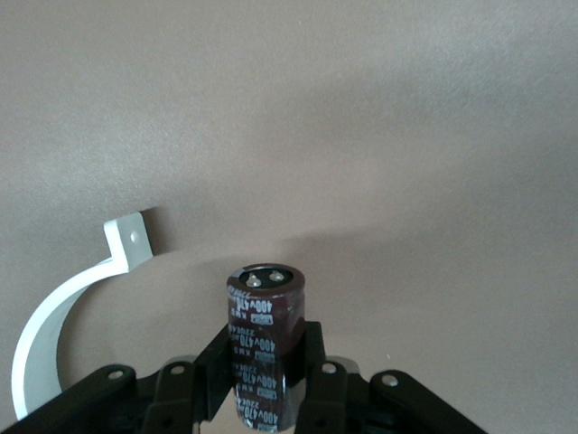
In this picture, how far from the camera is the capacitor at pixel [265, 339]? [meters] Leave out the unit.
0.123

How much distance lies between the capacitor at pixel [265, 339] and the spot at pixel [5, 237], point to point? [meters] Leave out the unit.
0.160

I'm checking: the spot at pixel [480, 211] further than 0.38 metres from the camera?
no

For this image, determine the depth of the spot at pixel [5, 237]. [meters] Leave out the unit.
0.185

At what distance from the camera does the spot at pixel [296, 54] appear? [meters] Leave out the unit.
0.165

